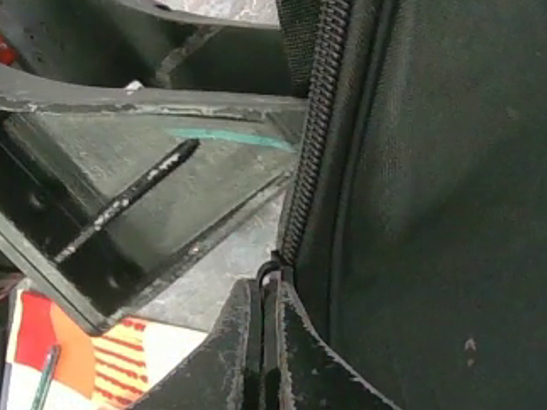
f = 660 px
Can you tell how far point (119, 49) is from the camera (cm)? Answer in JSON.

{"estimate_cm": 24.2}

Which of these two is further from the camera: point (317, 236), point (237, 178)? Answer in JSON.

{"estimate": "point (237, 178)"}

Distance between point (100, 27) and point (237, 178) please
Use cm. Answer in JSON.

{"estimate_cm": 10.8}

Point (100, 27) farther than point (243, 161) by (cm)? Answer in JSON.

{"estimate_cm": 7.5}

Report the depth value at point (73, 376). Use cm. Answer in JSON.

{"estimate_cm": 62.0}

